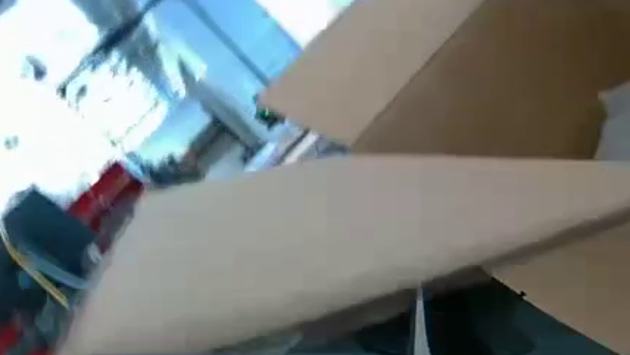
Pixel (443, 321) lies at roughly 0.08 meters from the camera.
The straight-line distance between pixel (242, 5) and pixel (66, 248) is 2.02 meters.
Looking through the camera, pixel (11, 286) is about 2.74 meters away.
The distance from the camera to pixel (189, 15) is 3.57 meters.
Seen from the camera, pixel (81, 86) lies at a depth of 3.53 meters.
